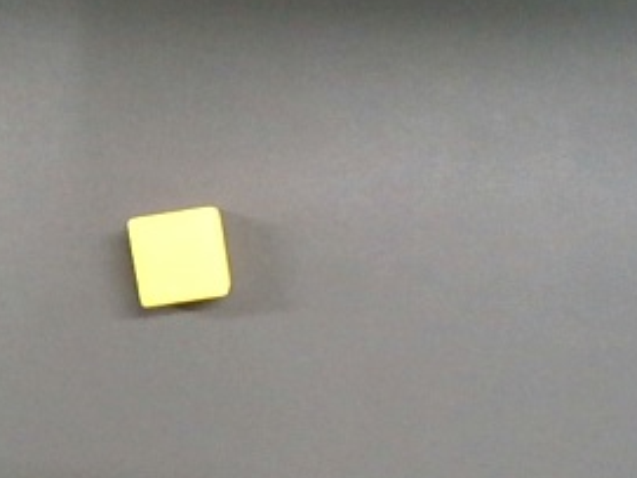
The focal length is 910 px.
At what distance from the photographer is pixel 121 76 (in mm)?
548

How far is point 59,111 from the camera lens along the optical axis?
54.5cm

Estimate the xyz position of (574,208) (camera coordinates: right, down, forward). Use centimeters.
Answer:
(15.2, -1.7, 56.9)

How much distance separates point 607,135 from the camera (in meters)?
0.570

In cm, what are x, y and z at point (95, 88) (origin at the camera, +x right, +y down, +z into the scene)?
(-13.5, -9.0, 54.7)

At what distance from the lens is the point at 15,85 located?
543 mm

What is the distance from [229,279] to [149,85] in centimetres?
12.5

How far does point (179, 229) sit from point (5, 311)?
0.422 feet

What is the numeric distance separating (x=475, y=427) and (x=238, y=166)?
0.707 feet

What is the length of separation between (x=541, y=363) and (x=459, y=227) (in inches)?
3.84

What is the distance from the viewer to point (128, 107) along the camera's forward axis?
54.8cm

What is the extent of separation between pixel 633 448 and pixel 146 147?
1.148 ft

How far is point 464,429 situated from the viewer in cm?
56.3

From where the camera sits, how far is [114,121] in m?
0.547

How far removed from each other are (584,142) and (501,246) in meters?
0.078

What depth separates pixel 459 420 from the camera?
0.563 meters

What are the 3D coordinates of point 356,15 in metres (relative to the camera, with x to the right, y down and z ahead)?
(0.021, -0.131, 0.559)

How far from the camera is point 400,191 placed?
22.07 inches
